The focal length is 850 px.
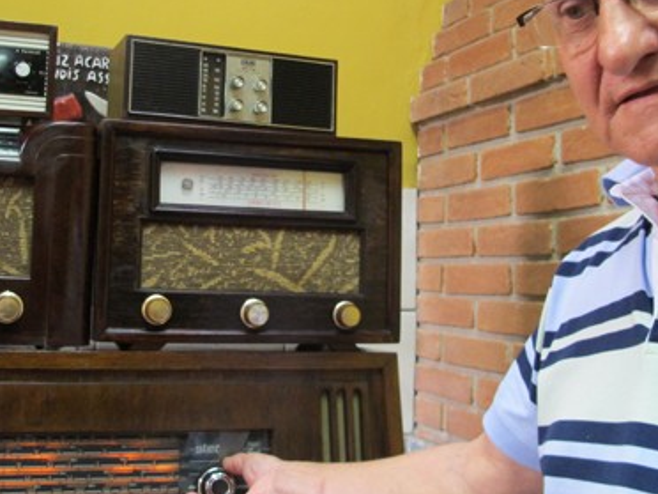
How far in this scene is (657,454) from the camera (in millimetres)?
802

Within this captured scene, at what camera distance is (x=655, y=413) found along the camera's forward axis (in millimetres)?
816

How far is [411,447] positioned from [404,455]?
84 cm

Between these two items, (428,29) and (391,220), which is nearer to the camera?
(391,220)

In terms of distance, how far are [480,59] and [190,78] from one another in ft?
2.65

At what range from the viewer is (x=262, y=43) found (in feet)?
6.18

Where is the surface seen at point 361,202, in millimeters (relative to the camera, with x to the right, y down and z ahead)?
(48, -65, 1237)

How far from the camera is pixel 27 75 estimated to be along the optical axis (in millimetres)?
1108

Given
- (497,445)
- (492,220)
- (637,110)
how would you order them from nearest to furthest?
(637,110) → (497,445) → (492,220)

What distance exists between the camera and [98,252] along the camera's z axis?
112cm

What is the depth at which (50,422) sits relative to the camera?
3.45ft

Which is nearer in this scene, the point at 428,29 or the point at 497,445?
the point at 497,445

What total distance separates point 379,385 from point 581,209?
530 mm

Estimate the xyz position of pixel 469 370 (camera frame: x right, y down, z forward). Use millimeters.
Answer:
(294, 259, 1789)

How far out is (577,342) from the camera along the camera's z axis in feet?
3.19

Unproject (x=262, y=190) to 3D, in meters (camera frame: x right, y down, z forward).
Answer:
(-0.09, -0.08, 1.20)

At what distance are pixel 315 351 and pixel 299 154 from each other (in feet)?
0.93

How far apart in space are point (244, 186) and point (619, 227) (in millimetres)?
502

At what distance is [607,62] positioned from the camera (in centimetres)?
84

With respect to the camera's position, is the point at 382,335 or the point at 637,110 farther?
the point at 382,335

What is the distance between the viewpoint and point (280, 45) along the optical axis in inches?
74.9

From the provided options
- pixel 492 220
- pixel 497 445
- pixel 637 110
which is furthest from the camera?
pixel 492 220

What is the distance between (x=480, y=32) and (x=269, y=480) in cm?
114
